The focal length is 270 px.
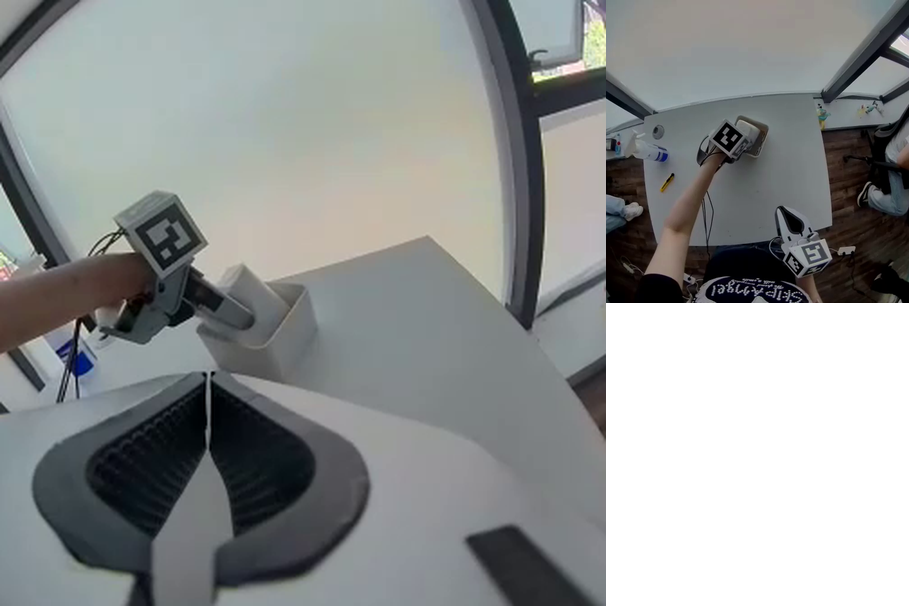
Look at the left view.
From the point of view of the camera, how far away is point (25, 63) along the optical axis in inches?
14.72

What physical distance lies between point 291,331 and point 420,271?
23.6cm

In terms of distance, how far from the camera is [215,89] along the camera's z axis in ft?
1.890

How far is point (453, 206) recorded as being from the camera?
2.740ft

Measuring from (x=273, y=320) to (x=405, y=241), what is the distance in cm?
66.6

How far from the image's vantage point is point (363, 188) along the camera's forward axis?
2.561 feet

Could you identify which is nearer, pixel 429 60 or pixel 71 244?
pixel 429 60

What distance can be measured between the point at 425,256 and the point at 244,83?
62.1 centimetres

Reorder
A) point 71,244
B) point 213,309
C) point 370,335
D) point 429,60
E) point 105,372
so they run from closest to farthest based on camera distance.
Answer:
point 213,309 → point 370,335 → point 105,372 → point 429,60 → point 71,244

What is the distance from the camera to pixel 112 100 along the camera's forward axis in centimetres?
53.4

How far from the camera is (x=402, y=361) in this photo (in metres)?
0.321

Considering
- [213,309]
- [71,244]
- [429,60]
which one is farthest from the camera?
[71,244]

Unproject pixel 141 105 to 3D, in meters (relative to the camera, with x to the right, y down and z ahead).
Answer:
(-0.440, -0.577, 0.562)

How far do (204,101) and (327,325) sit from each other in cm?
67.7

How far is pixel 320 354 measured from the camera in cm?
35.9

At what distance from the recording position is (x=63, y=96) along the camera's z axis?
486mm

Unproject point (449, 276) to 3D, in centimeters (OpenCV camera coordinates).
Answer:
(21.7, -3.2, 40.7)

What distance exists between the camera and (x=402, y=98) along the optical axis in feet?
2.118

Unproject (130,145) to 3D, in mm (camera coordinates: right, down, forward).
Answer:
(-505, -481, 624)

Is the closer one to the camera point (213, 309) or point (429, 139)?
point (213, 309)

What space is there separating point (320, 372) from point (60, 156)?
104.4 centimetres

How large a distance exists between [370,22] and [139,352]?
97.3 centimetres

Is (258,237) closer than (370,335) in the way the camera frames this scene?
No
